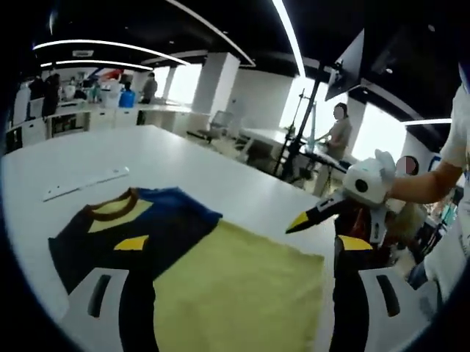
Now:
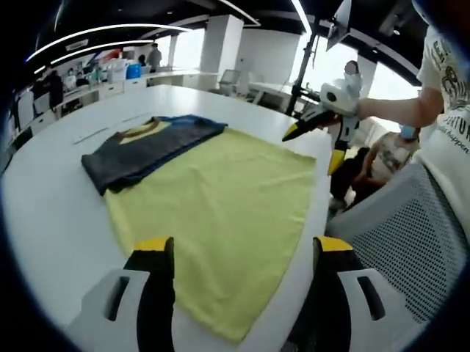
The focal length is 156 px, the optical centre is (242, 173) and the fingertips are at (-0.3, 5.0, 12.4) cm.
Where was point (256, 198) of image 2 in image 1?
[261, 335]
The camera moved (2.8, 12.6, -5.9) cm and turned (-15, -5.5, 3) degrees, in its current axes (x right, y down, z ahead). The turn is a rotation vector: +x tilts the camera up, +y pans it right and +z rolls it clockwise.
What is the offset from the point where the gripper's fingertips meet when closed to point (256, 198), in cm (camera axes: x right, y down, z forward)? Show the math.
Match in image 1: (261, 335)
Lens distortion: too large to triangulate
Estimated depth ≈ 21.8 cm
Right of the camera = (x - centre x) · depth / focal length = (256 - 242) · 21.8 / 156 = 2.0 cm
Down from the camera = (y - centre y) · depth / focal length = (198 - 173) · 21.8 / 156 = 3.5 cm
From the fingertips = (right, down, depth) - fingertips = (2.0, 3.5, 21.8) - (-0.3, 5.0, 12.4) = (2.3, -1.5, 9.4) cm
Is that point where the fingertips would close? no
